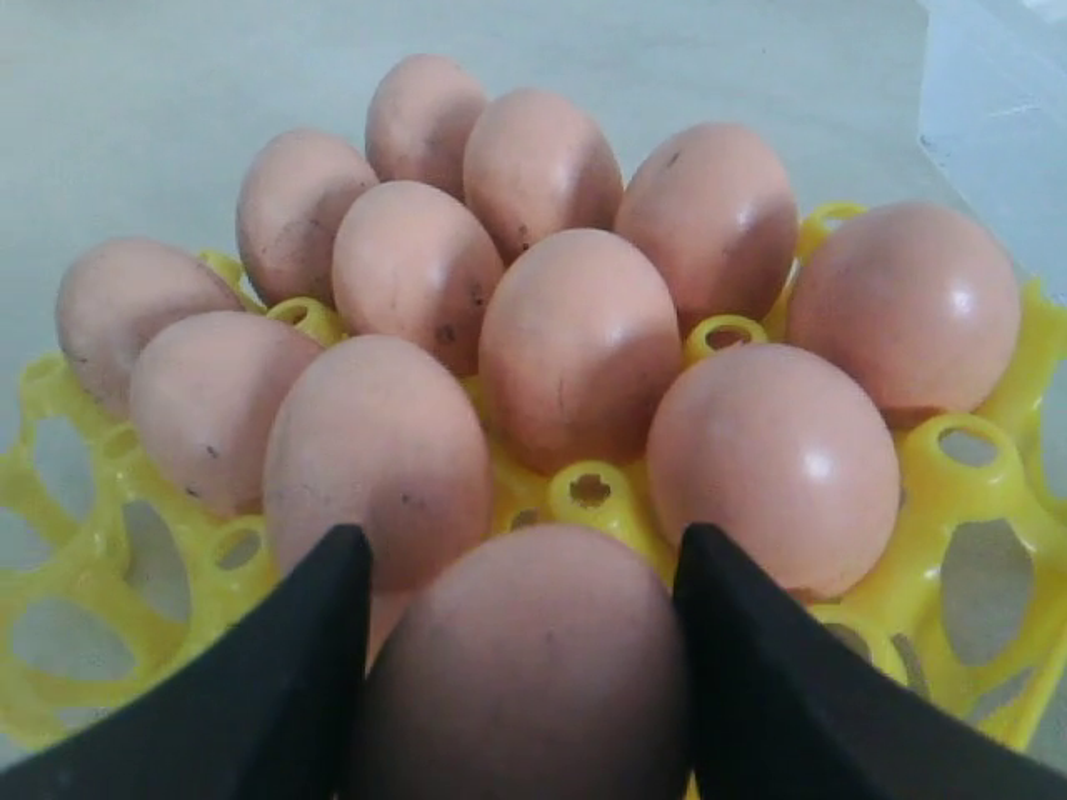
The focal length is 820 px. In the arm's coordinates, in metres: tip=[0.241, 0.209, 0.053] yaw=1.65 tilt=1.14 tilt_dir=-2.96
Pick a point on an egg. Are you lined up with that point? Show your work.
Egg: at (525, 692)
Spot straight below the gripper: (527, 582)
Offset right in the image ≈ 0.004 m
Offset up in the image ≈ -0.024 m
Image right, in the arm's axes = (cos(yaw), sin(yaw)) = (cos(1.65), sin(1.65)) = (-0.079, 0.997)
Image up, in the arm's axes = (-sin(yaw), cos(yaw)) = (-0.997, -0.079)
Move = offset right * image right + offset up * image up = 0.004 * (-0.079, 0.997) + (-0.024) * (-0.997, -0.079) = (0.024, 0.006) m
Goal = tip + move = (0.241, 0.209) + (0.024, 0.006) = (0.265, 0.215) m
Distance to move = sqrt(0.024^2 + 0.006^2) = 0.025 m
Lined up (within 0.02 m)? 0.025 >= 0.02, so no
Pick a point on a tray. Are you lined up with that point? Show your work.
Tray: at (561, 484)
Spot straight below the gripper: (527, 582)
Offset right in the image ≈ 0.002 m
Offset up in the image ≈ 0.030 m
Image right, in the arm's axes = (cos(yaw), sin(yaw)) = (cos(1.65), sin(1.65)) = (-0.079, 0.997)
Image up, in the arm's axes = (-sin(yaw), cos(yaw)) = (-0.997, -0.079)
Move = offset right * image right + offset up * image up = 0.002 * (-0.079, 0.997) + 0.030 * (-0.997, -0.079) = (-0.030, 0.000) m
Goal = tip + move = (0.241, 0.209) + (-0.030, 0.000) = (0.211, 0.209) m
Distance to move = sqrt((-0.030)^2 + 0.000^2) = 0.030 m
Lined up (within 0.02 m)? 0.030 >= 0.02, so no
